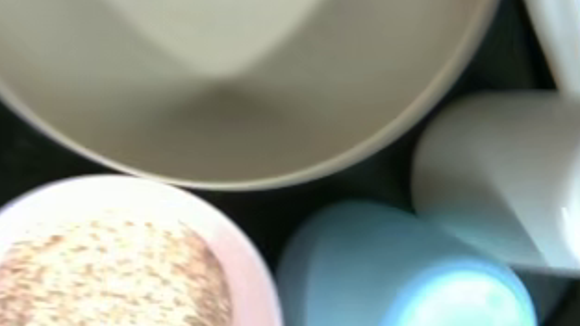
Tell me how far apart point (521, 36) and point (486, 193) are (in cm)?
9.4

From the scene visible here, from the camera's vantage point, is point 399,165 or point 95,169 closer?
point 95,169

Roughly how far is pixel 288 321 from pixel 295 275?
0.021 m

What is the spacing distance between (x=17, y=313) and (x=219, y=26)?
14.0 cm

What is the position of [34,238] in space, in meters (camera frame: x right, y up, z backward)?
(-0.100, -0.029, -0.225)

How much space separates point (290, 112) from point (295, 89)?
0.011 m

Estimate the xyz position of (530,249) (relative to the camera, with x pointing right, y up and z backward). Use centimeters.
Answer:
(8.2, -3.0, -21.6)

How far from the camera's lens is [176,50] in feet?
0.806

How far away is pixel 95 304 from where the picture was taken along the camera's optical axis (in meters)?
0.225

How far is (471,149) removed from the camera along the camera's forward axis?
25.6 cm

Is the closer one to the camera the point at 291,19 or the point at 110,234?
the point at 110,234

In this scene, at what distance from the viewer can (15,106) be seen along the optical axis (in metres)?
0.185

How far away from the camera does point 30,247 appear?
22.4 centimetres

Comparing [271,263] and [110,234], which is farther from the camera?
[271,263]

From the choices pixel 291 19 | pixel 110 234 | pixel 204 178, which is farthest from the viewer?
pixel 291 19

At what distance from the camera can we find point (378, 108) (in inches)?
9.45

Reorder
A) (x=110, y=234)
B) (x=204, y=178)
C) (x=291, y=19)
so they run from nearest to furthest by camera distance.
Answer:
(x=204, y=178) → (x=110, y=234) → (x=291, y=19)

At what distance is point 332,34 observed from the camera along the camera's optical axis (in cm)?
25.8

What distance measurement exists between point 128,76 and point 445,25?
123 millimetres

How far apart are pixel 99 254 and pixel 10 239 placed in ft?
0.112

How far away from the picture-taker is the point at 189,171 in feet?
0.686

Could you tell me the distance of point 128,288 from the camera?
231 mm

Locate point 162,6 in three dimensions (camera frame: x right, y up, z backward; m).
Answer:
(-0.052, 0.063, -0.244)
